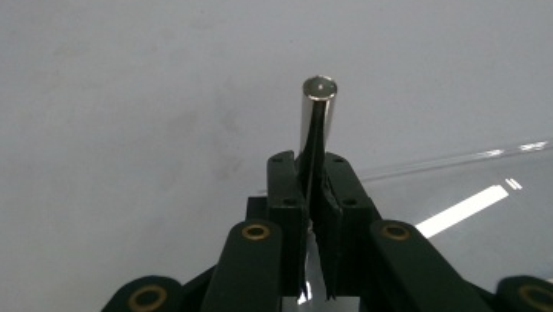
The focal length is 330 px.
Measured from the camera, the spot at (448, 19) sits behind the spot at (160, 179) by 0.046 m.
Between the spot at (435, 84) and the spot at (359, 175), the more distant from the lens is the spot at (435, 84).
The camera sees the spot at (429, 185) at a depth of 0.125 m.
